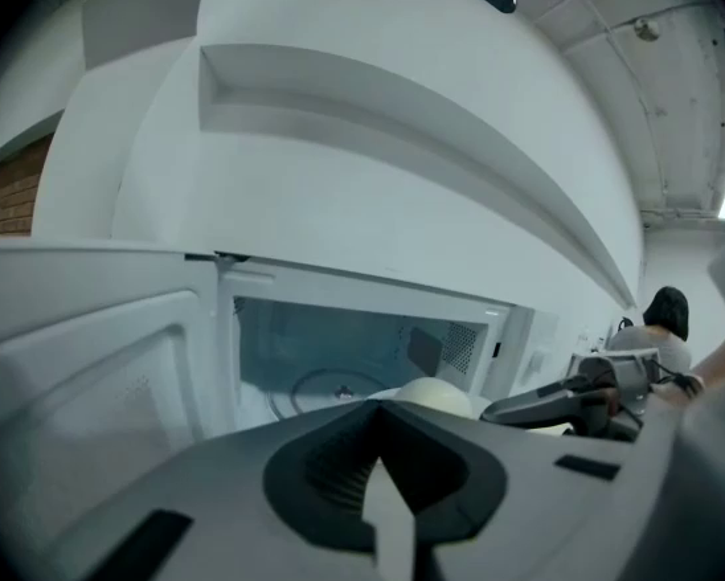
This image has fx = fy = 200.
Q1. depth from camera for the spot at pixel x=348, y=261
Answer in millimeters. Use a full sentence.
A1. In this image, the depth of the spot at pixel x=348, y=261 is roughly 500 millimeters.

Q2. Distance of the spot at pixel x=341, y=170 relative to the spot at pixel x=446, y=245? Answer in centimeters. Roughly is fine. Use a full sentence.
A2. Between the spot at pixel x=446, y=245 and the spot at pixel x=341, y=170, the distance is 36 centimeters.

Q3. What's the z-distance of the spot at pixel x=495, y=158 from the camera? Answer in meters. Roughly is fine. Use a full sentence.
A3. From the viewpoint of this photo, the spot at pixel x=495, y=158 is 0.51 meters away.

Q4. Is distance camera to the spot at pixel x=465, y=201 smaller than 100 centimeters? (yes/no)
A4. yes

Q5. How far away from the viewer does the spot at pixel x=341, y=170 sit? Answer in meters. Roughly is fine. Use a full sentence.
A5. The depth of the spot at pixel x=341, y=170 is 0.47 meters.

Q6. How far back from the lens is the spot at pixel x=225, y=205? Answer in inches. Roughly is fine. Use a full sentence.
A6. The camera sees the spot at pixel x=225, y=205 at a depth of 16 inches.

